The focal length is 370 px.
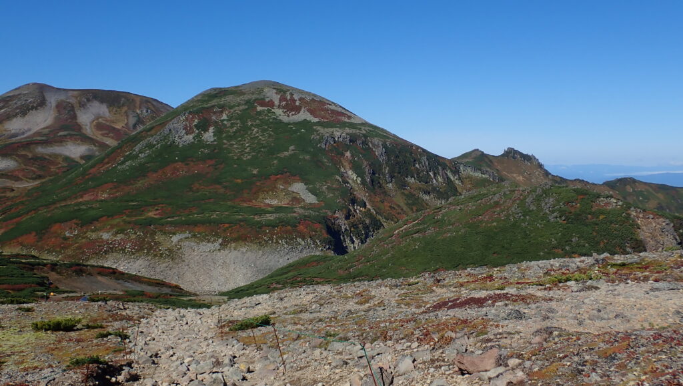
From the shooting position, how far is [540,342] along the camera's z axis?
15.4m

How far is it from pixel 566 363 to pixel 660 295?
12.9 m

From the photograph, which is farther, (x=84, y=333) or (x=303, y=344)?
(x=84, y=333)

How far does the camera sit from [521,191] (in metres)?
58.3

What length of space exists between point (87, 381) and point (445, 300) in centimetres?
2260

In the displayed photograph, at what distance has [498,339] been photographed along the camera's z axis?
55.3 ft

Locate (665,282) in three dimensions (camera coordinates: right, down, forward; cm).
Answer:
(2094, 576, 2378)

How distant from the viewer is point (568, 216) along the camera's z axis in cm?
4962

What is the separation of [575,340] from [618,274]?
17459 millimetres

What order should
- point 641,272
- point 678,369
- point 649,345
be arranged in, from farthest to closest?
point 641,272 → point 649,345 → point 678,369

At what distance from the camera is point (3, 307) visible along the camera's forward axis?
35.4 metres

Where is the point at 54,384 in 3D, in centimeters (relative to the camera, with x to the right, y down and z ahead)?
(-1320, 882, 1691)

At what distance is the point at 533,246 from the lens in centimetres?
4750

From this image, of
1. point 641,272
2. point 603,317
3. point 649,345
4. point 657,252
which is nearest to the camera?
point 649,345

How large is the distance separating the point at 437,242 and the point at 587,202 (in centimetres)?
2111

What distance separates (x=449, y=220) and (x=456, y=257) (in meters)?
11.2

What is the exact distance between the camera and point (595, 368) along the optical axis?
1205cm

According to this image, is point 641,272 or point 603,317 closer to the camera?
point 603,317

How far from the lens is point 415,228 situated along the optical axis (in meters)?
64.1

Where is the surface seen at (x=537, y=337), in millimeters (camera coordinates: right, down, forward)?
(8502, 6250, 15914)

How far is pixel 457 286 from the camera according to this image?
34.2m

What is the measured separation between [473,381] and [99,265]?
8173 cm

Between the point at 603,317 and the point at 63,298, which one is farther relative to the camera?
the point at 63,298
